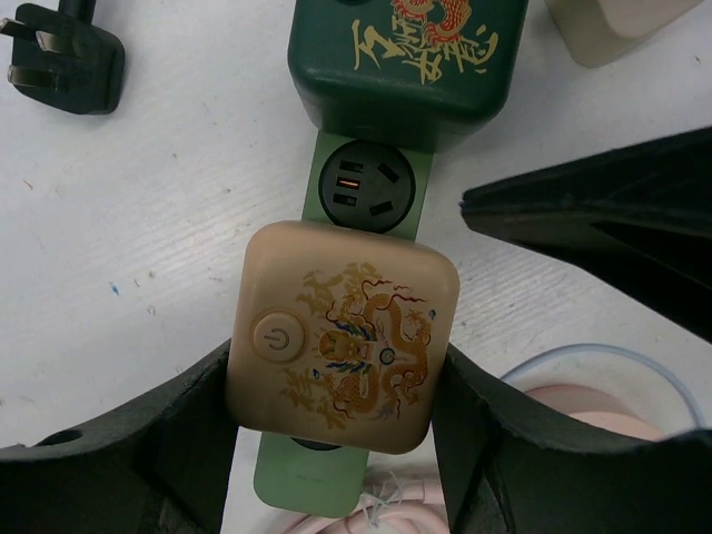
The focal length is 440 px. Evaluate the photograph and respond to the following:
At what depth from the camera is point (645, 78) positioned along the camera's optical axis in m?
0.195

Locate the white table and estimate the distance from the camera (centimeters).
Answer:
[167, 245], 19.7 centimeters

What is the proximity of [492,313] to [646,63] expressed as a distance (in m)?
0.133

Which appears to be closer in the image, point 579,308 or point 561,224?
point 561,224

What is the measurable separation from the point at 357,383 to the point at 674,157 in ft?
0.269

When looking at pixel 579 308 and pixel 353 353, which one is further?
pixel 579 308

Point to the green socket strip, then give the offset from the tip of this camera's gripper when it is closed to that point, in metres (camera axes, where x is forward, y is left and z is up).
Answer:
(315, 175), offset (0.009, 0.009, 0.059)

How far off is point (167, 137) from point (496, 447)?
18.4cm

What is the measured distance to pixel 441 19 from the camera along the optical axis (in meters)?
0.104

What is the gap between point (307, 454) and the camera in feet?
0.510

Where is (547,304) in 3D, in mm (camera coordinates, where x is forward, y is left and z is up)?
(205, -88, -16)

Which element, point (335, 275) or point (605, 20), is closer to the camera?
point (335, 275)

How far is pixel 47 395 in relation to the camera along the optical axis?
0.666ft

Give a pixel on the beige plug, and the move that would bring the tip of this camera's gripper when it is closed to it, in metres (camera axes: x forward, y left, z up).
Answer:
[343,334], offset (-0.037, -0.003, 0.008)

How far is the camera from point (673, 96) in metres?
0.196

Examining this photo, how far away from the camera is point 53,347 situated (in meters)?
0.201

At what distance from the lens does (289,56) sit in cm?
10.9

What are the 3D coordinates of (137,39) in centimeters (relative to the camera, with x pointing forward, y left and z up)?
(18.7, 9.9, 10.1)

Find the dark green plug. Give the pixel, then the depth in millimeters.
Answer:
[406,56], 106 millimeters

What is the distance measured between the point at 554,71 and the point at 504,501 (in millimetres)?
187

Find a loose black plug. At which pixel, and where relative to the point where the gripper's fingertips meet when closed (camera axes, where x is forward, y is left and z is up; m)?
(60, 56), offset (0.019, 0.110, 0.108)

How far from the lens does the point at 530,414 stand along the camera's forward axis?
0.082 m
